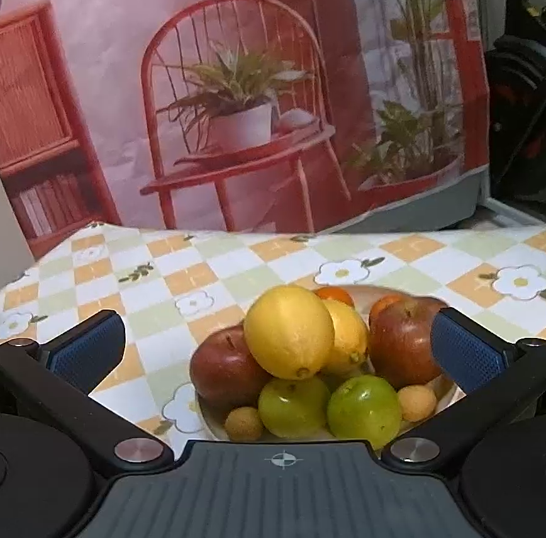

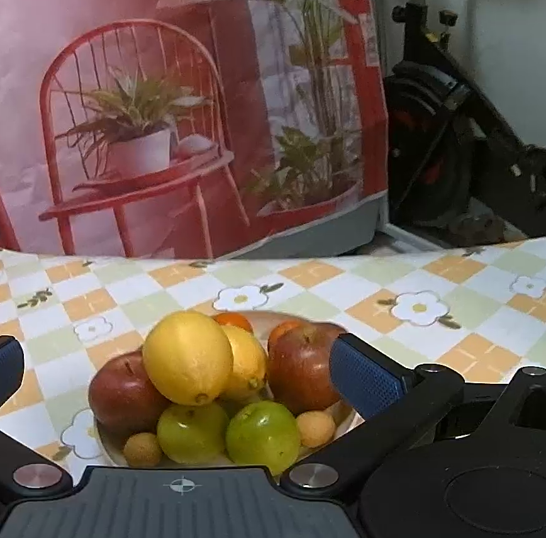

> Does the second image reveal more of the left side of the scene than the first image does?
no
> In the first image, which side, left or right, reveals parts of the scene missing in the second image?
left
